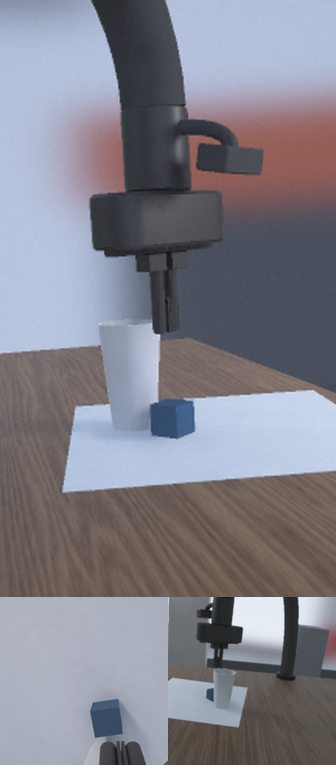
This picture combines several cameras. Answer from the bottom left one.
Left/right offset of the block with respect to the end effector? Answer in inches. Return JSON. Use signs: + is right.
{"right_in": -0.4}

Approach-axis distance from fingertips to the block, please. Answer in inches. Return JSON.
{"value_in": 2.9}

